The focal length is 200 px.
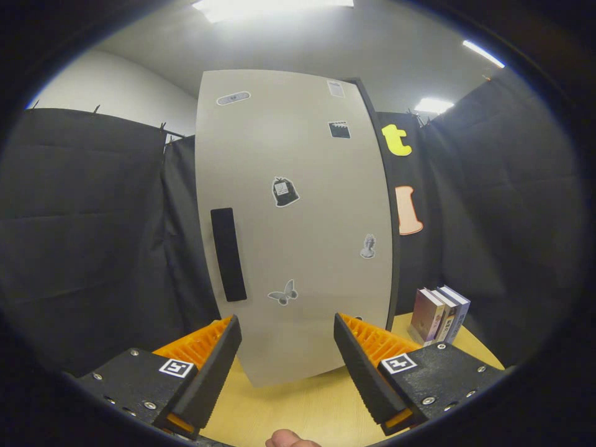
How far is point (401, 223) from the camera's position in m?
0.99

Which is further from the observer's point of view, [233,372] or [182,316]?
[182,316]

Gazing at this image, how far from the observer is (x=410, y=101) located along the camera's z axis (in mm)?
1948

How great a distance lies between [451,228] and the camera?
895 millimetres

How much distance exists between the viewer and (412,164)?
40.28 inches

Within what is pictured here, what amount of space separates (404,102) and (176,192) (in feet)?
9.62

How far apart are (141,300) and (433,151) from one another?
1921mm

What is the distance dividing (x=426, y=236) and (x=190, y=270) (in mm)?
1344

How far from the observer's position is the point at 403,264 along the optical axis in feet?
3.19

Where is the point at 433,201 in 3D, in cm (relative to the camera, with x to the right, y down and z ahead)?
(78.2, -15.4, 98.7)

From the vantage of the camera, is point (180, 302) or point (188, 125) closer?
point (180, 302)

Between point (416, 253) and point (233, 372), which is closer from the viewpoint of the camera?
point (233, 372)

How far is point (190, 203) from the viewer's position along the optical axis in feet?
3.51

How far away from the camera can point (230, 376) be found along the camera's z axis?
456 mm

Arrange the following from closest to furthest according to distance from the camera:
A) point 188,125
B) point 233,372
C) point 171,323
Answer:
point 233,372, point 171,323, point 188,125

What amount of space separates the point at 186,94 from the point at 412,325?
9.041 feet

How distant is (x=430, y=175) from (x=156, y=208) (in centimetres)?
164.8

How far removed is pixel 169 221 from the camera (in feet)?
3.41

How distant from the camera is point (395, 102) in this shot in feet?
6.72

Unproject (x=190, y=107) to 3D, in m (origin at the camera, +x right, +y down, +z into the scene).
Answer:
(-1.100, -1.418, 1.580)

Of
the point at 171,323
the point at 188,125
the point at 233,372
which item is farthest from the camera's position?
the point at 188,125

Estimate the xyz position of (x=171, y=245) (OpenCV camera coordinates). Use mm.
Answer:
(-732, 140, 1008)

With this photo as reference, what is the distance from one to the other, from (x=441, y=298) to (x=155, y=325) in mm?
1288
